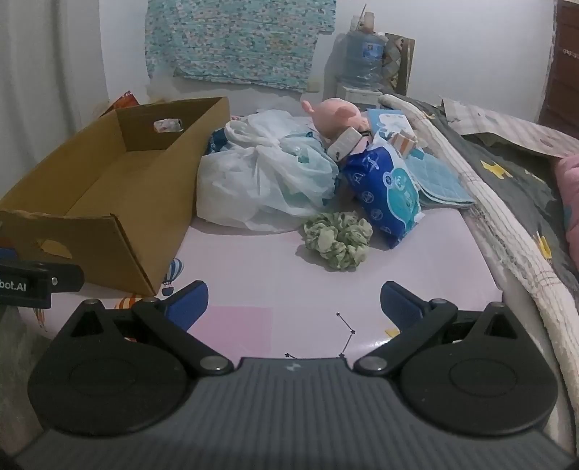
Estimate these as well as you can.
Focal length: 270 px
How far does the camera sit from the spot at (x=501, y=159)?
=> 54.6 cm.
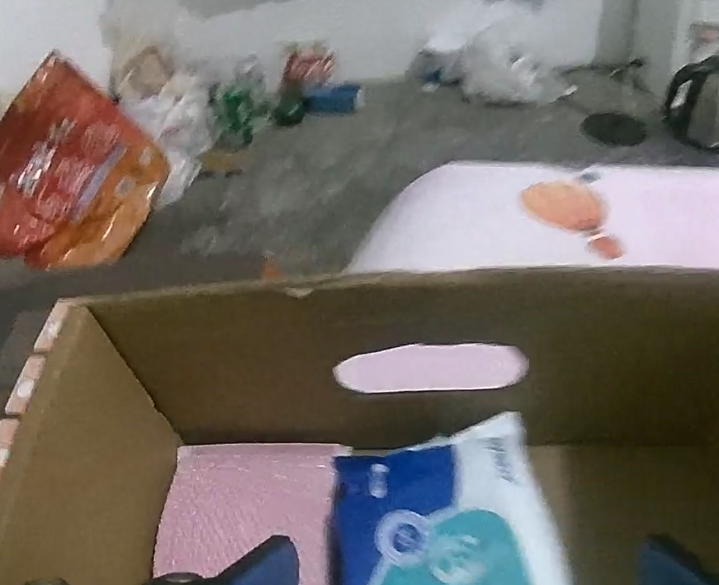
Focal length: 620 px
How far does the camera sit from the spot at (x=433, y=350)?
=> 26.2 cm.
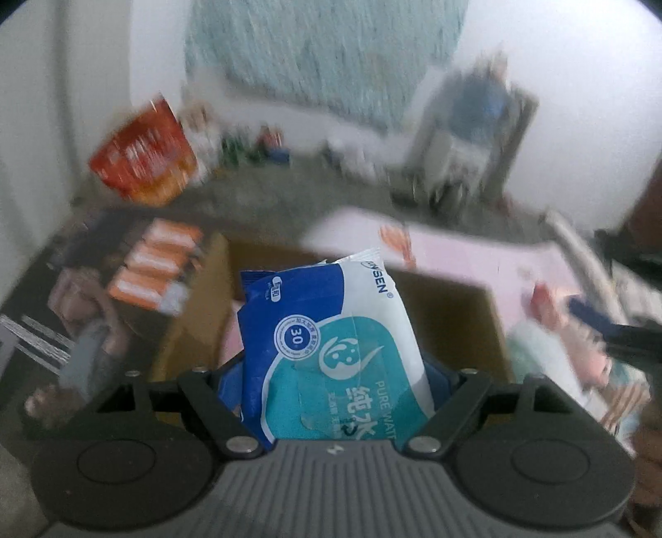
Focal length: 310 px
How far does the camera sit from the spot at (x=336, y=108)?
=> 152.7 cm.
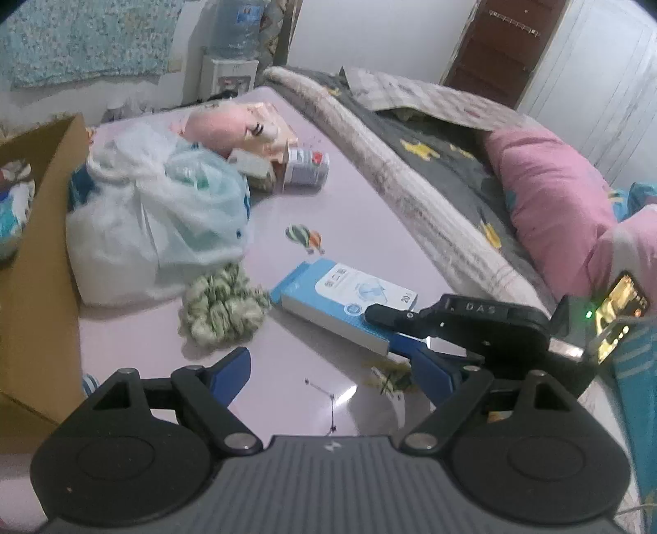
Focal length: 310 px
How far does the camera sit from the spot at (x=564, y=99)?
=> 163.8 cm.
